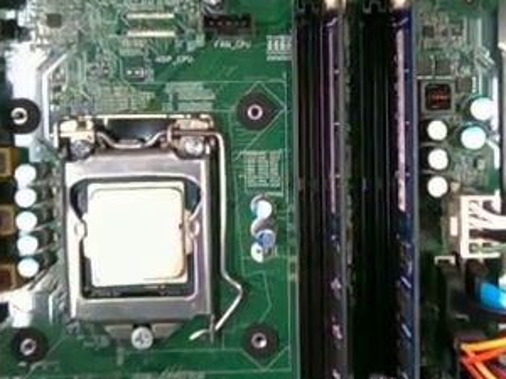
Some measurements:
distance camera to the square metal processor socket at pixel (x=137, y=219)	8.3 in
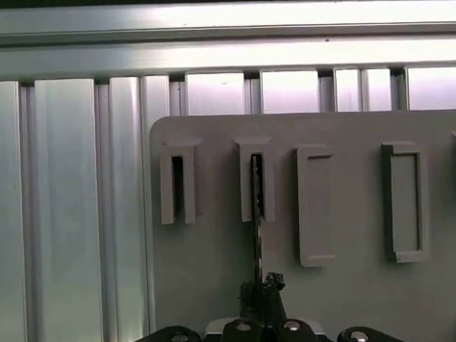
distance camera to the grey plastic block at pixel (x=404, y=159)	7.5 in
